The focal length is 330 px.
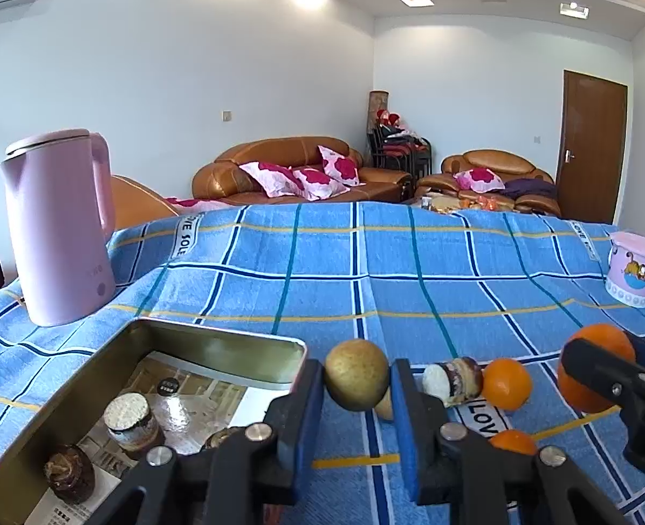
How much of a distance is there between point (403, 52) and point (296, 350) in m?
4.83

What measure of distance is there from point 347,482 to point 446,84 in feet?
15.04

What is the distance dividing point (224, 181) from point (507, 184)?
2749 mm

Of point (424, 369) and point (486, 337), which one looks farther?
point (486, 337)

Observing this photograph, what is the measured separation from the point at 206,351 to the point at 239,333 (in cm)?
4.0

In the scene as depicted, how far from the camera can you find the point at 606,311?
0.967ft

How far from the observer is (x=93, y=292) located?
0.33 m

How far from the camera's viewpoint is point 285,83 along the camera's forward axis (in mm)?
2978

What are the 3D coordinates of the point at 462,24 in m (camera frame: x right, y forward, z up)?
(1.742, 3.269, 3.247)

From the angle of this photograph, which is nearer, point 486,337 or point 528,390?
point 528,390

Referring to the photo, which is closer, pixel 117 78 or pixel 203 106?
pixel 117 78

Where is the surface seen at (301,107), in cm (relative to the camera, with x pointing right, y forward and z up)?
(-24.9, 323.7, 164.8)

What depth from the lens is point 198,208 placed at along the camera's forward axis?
140.2 centimetres

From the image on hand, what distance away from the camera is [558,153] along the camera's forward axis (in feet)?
10.33

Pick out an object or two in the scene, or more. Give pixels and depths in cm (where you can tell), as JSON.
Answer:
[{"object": "pink kettle", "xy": [61, 230]}, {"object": "yellow-brown pear", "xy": [356, 374], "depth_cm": 10.9}, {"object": "small brownish fruit", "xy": [385, 405]}, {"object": "open tin", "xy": [139, 335], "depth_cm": 23.4}, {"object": "wrapped cake", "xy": [453, 378], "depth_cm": 18.9}]

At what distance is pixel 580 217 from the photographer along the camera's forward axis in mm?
3180

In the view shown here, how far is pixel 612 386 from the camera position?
0.08 metres

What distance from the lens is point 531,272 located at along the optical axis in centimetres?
38.6
